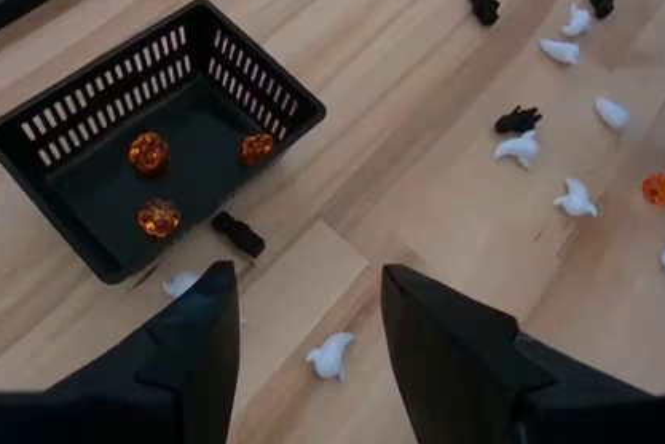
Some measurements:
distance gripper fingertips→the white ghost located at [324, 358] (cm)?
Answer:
19.0 centimetres
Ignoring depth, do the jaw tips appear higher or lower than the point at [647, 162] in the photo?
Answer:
lower
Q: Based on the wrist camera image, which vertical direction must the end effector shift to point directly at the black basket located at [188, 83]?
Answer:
up
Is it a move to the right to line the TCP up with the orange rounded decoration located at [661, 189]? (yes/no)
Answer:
yes
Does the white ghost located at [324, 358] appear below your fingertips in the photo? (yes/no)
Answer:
yes
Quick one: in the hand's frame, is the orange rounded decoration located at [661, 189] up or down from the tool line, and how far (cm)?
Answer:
6.1 centimetres down
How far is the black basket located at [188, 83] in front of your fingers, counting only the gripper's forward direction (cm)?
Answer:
26.6 centimetres
